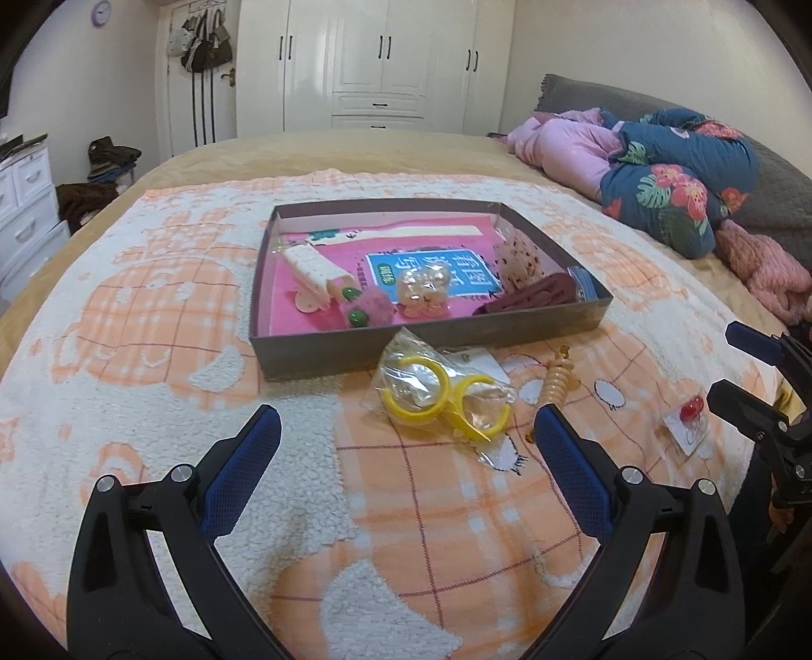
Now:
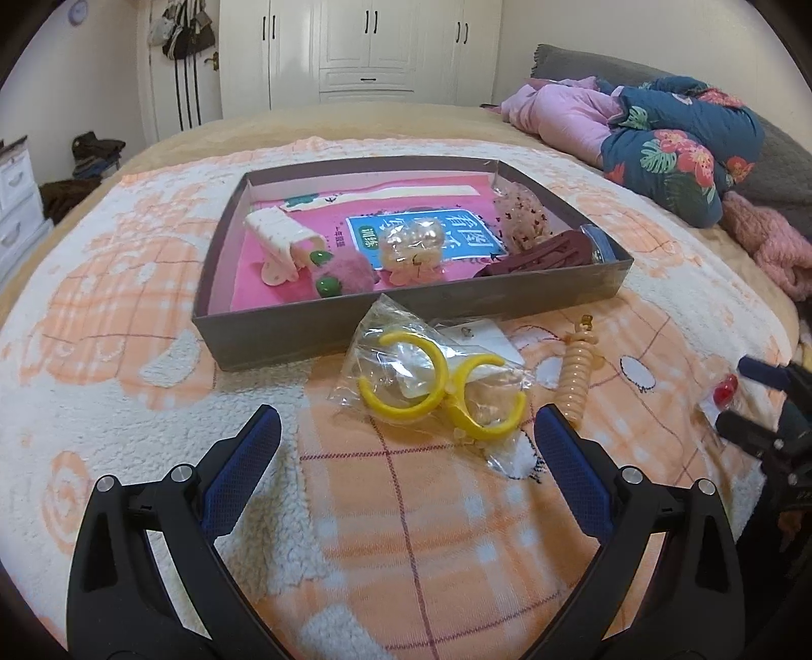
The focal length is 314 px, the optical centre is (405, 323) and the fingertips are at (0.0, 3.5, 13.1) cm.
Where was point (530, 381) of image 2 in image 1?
[514, 396]
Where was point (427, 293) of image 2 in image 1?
[436, 327]
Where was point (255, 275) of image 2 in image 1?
[289, 302]
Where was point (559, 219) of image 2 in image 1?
[551, 259]
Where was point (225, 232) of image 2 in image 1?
[263, 263]
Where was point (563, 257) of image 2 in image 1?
[550, 296]
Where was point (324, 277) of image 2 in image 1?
[354, 310]
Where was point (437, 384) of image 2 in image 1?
[441, 396]
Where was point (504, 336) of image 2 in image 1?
[495, 362]
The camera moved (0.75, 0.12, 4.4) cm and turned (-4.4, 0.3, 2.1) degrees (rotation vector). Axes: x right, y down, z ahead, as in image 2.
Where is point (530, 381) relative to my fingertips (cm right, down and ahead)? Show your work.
Match in image 1: (514, 396)
Lens distortion: small
Without the rotation = (514, 396) rotated by (4.4, -0.3, -2.1) degrees = (513, 367)
Shift in x = 513 − 530 = -17 px
Pixels from centre = 513 − 405 = 108 px
Depth = (focal length × move right − pixels from centre × move ahead) ÷ shift = (314 × 0.75 − 108 × 4.4) ÷ (-17) = (235.5 − 475.2) ÷ (-17) = -239.7 ÷ (-17) = 14.1 cm
Right of the camera ≈ 6.0 cm
Down from the camera ≈ 2.8 cm
From the fingertips = (right, down, depth) − fingertips = (6.0, 2.8, 14.1) − (0.0, 3.5, 13.1) = (6.0, -0.7, 1.0) cm
Would the fingertips close on that exact spot? no
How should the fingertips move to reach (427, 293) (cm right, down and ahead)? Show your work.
Match in image 1: (436, 327)
Lens distortion: small
Without the rotation = (436, 327) rotated by (4.4, -0.3, -2.1) degrees = (434, 302)
Shift in y = 302 − 293 = 9 px, too small to triangulate
Depth ≈ 15.0 cm
Right of the camera = (x − centre x) × depth ÷ focal length = (427 − 405) × 15.0 ÷ 314 = 1.1 cm
Down from the camera = (y − centre y) × depth ÷ focal length = (293 − 323) × 15.0 ÷ 314 = -1.4 cm
From the fingertips = (right, down, depth) − fingertips = (1.1, -1.4, 15.0) − (0.0, 3.5, 13.1) = (1.1, -4.9, 1.9) cm
Would the fingertips close on that exact spot? no
